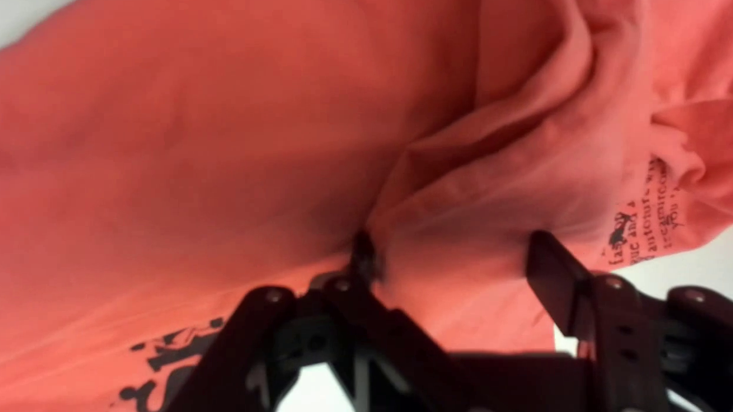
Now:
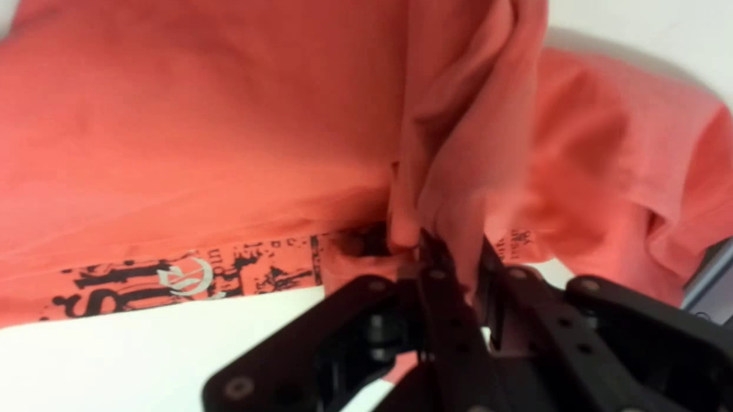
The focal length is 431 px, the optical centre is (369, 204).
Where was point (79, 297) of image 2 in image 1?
[154, 385]
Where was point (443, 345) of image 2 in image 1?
on the gripper
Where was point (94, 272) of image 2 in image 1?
[173, 343]
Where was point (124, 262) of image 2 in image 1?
[210, 323]
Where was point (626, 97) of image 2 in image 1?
out of view
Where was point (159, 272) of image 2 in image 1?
hidden
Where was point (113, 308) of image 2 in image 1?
hidden
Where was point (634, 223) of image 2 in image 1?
out of view
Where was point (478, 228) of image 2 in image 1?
moved
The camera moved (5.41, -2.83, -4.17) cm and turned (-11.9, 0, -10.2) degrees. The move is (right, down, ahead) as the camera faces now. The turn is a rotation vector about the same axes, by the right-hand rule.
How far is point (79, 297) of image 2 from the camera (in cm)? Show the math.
Match in image 1: (154, 385)
Lens distortion: small
With the camera's turn undone = (154, 385) rotated by (11.9, 0, 10.2) degrees = (146, 250)
Parallax in x = 146 - 79 = 67 px
Pixels from centre = 146 - 369 = -223 px
Depth = (focal length · move right - pixels from centre · move ahead) / parallax = (431 · 5.41 - (-223) · (-4.17)) / 67 = (2331.71 - 929.91) / 67 = 1401.8 / 67 = 20.9 cm
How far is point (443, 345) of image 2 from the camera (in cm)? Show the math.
Match in image 1: it moves with the camera, so can't triangulate
Estimated depth ≈ 9.0 cm
